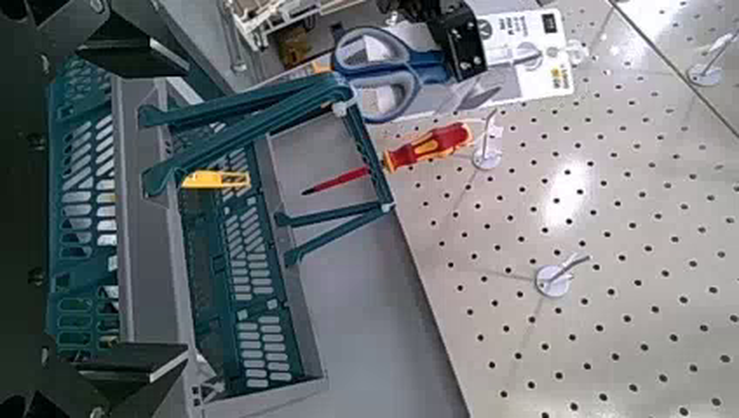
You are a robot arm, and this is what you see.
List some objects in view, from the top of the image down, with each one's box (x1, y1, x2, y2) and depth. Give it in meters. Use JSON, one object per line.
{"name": "white pegboard hook", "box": [687, 28, 739, 87], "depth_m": 0.463}
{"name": "white pegboard hook", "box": [472, 108, 504, 171], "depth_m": 0.489}
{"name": "red yellow screwdriver", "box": [302, 122, 472, 195], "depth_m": 0.417}
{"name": "teal plastic basket", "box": [173, 127, 307, 395], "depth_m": 0.373}
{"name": "yellow box cutter", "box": [181, 171, 251, 188], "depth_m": 0.403}
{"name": "white pegboard hook", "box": [535, 253, 591, 298], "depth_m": 0.409}

